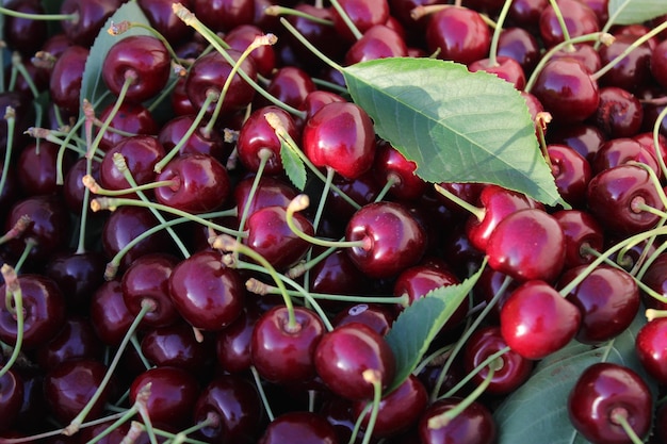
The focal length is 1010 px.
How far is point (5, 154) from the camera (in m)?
0.39
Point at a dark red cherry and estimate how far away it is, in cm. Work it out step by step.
Pixel: (602, 301)
Edges: (594, 268), (612, 338)
Span in pixels = sqrt((612 - 594)**2 + (338 - 268)**2) = 72 px
Actual span ~ 2.1 cm
Depth = focal length * actual span / span in pixels = 1010 * 2.1 / 72 = 29.5 cm
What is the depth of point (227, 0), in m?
0.39
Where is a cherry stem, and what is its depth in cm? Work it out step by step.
Pixel: (111, 367)
Edges: (69, 436), (150, 299)
Span in pixels = sqrt((150 - 69)**2 + (436 - 299)**2) = 159 px
Actual span ~ 4.8 cm
Depth = focal length * actual span / span in pixels = 1010 * 4.8 / 159 = 30.5 cm
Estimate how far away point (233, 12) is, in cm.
39.4
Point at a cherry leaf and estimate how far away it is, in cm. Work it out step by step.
Pixel: (453, 124)
Edges: (348, 66), (566, 204)
Span in pixels = sqrt((566 - 348)**2 + (204 - 66)**2) = 258 px
Actual span ~ 8.4 cm
Depth = focal length * actual span / span in pixels = 1010 * 8.4 / 258 = 32.9 cm
